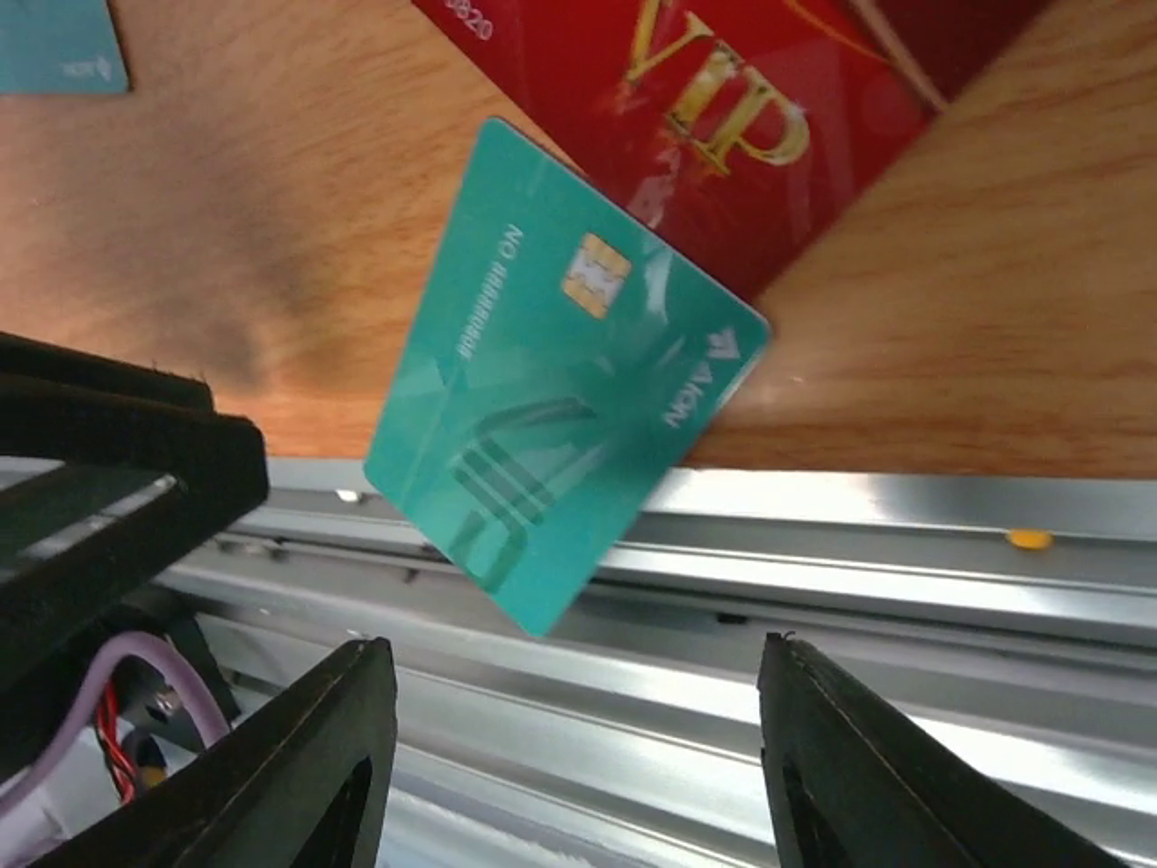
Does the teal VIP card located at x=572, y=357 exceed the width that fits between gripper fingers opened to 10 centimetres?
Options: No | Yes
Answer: No
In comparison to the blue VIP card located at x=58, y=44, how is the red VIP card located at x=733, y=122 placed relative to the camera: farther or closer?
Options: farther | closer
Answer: closer
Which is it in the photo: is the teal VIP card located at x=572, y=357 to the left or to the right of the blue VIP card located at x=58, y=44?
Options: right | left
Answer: right
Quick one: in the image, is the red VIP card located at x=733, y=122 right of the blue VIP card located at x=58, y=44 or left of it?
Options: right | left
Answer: right
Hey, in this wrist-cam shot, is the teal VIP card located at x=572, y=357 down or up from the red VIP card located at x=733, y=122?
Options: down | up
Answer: down
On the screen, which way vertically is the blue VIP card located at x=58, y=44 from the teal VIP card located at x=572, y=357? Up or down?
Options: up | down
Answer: up
